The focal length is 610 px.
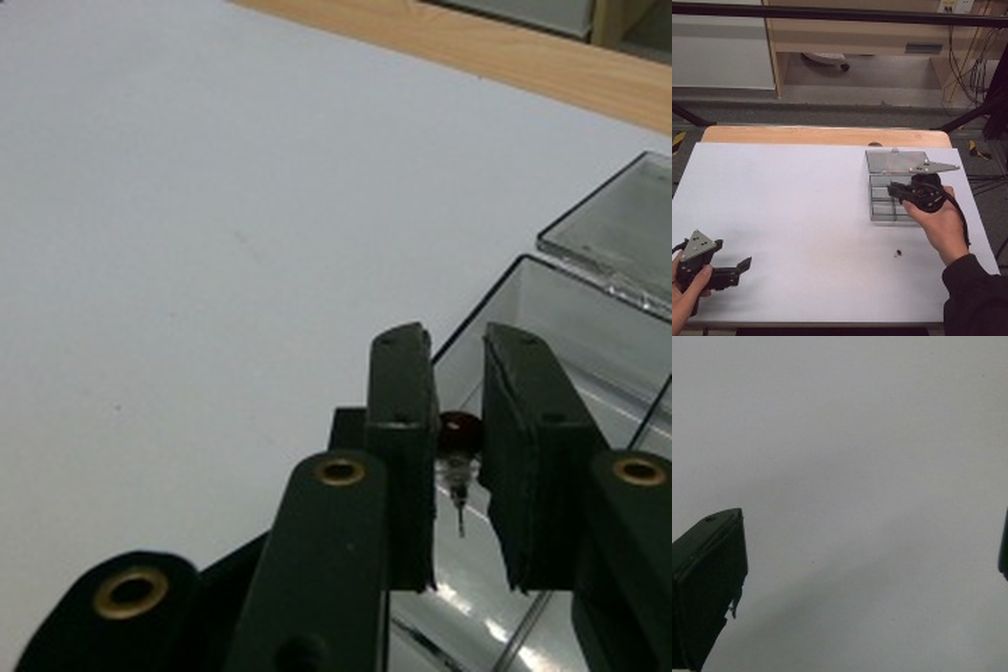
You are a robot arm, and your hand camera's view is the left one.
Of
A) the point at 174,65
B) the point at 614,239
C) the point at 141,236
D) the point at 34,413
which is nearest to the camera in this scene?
the point at 614,239

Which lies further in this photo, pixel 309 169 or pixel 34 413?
pixel 309 169

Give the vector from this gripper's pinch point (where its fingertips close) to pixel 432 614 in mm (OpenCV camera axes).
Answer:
(9, 79, 73)

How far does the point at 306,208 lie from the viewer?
310mm

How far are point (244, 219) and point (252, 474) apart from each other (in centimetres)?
14.0

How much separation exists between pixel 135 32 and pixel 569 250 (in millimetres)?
396

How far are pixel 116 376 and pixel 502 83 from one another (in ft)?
0.949

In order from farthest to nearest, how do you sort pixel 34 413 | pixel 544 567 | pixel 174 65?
1. pixel 174 65
2. pixel 34 413
3. pixel 544 567

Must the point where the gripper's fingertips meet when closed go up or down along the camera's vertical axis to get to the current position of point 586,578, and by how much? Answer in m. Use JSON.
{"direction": "down", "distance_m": 0.022}

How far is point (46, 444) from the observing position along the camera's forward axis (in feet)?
0.825

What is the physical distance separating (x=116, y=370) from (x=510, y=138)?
22.7 cm

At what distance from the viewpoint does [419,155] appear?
0.322m

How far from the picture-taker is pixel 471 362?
0.686ft

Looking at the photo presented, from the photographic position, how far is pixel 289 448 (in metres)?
0.229

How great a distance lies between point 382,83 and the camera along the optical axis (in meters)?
0.371

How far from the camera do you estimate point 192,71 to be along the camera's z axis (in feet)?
1.362

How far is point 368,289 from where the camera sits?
27.0 cm

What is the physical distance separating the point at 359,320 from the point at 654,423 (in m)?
0.122

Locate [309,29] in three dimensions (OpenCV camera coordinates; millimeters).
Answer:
(-17, -214, 427)

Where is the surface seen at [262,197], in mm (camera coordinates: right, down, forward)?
(-37, -72, 321)

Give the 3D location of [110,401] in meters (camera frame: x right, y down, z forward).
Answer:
(-0.090, 0.027, 0.258)

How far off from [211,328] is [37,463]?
84 mm

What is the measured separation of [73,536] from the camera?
22.5 centimetres

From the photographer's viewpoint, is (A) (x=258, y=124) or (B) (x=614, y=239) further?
(A) (x=258, y=124)

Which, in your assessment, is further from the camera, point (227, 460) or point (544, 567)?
point (227, 460)

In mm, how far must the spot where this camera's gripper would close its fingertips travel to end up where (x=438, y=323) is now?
143

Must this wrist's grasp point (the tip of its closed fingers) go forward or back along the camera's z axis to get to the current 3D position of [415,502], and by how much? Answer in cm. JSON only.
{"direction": "back", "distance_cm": 3.6}
